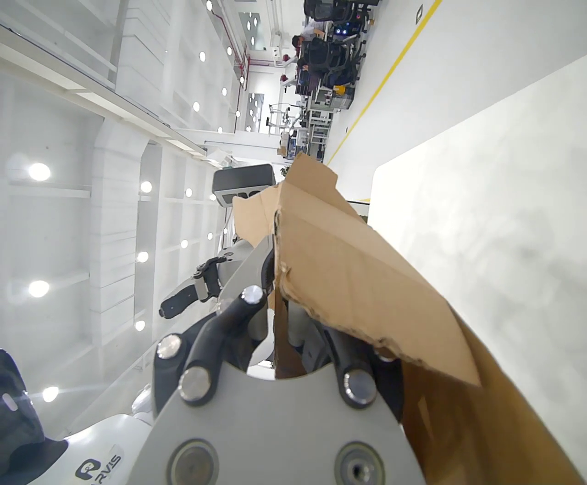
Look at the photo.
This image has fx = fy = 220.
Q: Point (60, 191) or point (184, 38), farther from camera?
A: Point (184, 38).
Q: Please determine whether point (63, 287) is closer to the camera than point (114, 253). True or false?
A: True.
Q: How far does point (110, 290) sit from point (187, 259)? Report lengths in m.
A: 2.2 meters.
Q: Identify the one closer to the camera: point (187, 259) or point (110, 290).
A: Point (110, 290).
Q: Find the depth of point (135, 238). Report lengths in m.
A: 4.4 meters.
